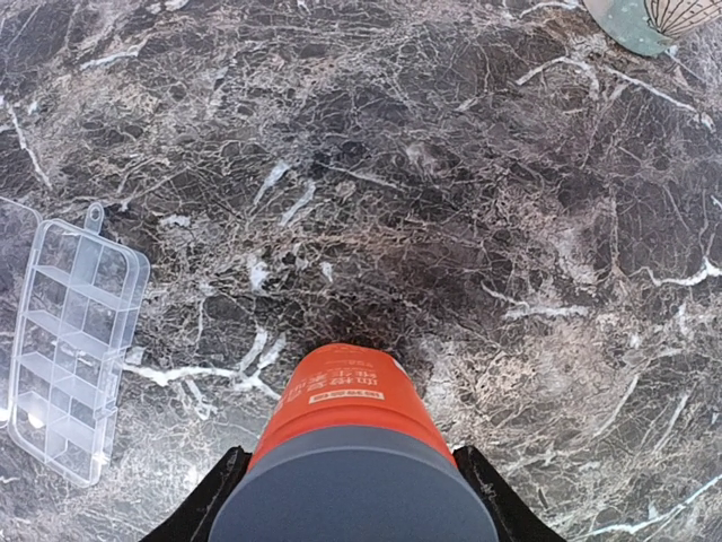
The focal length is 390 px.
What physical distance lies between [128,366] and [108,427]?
1.51 inches

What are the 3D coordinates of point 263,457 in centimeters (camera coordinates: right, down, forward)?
(-1.7, 3.5, 6.7)

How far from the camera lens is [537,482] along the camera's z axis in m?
0.165

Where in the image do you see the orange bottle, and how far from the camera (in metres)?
[339,395], 0.089 metres

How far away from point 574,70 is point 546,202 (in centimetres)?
8.4

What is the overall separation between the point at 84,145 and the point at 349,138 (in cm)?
14.3

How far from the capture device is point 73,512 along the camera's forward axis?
16.1 cm

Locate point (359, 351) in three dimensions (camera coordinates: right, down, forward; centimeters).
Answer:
(0.3, 3.1, 14.9)

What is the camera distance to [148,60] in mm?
167

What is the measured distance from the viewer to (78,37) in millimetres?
167

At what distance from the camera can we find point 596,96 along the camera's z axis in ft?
0.559

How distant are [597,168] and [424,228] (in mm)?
103

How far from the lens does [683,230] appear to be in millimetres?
170

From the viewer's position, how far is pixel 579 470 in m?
0.166

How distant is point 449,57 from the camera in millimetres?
170
